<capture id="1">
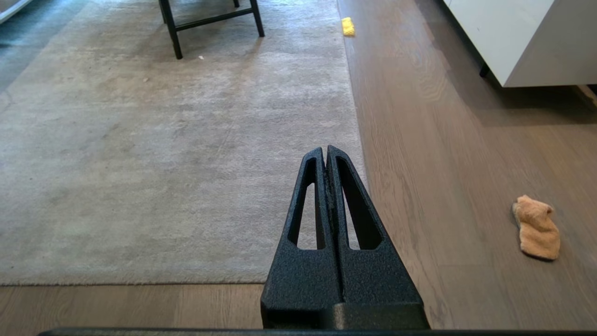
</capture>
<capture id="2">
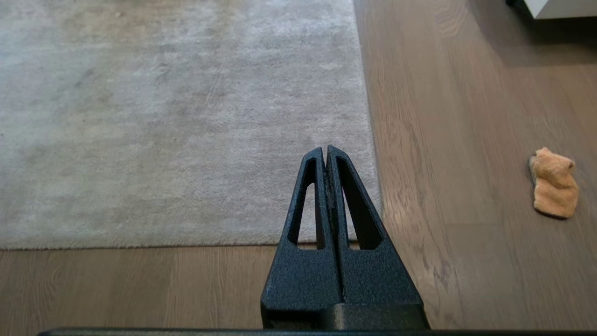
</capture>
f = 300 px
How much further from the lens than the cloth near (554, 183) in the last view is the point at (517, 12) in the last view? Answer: 32.1 centimeters behind.
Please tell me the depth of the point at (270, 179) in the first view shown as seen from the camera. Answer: It's roughly 91.5 centimeters from the lens.
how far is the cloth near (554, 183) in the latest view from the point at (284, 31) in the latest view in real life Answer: It comes to 87.8 centimeters.
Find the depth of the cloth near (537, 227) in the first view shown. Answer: It's roughly 75.1 centimeters from the lens.
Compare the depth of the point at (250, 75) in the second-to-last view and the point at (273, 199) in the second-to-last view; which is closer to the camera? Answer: It's the point at (273, 199) in the second-to-last view.
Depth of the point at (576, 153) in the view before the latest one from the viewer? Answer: Somewhere near 94.4 centimeters.
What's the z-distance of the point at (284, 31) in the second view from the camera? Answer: Depth: 100.4 centimeters.
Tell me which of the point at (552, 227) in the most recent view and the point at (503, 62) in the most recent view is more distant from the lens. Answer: The point at (503, 62) in the most recent view is further.
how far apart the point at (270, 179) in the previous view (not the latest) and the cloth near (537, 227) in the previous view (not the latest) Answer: Looks like 72.1 centimeters.
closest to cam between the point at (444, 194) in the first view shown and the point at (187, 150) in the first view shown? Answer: The point at (444, 194) in the first view shown.
